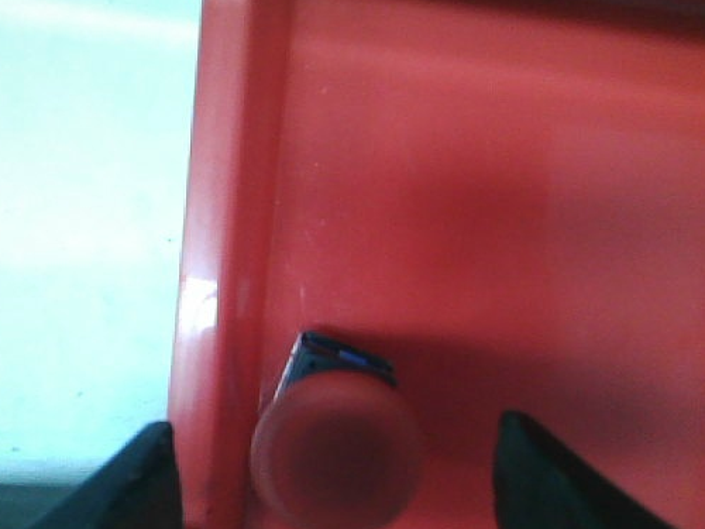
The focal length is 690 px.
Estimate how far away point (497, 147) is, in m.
0.220
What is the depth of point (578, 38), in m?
0.218
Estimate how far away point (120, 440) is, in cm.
21.8
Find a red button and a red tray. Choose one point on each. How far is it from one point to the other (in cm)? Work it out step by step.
Red button: at (337, 464), depth: about 14.4 cm
Red tray: at (566, 213), depth: about 22.3 cm
Difference across the image: about 9.5 cm
Depth difference = 22.3 - 14.4 = 7.9 cm
Straight-line distance = sqrt(difference across the image^2 + depth difference^2) = sqrt(9.5^2 + 7.9^2) = 12.4 cm
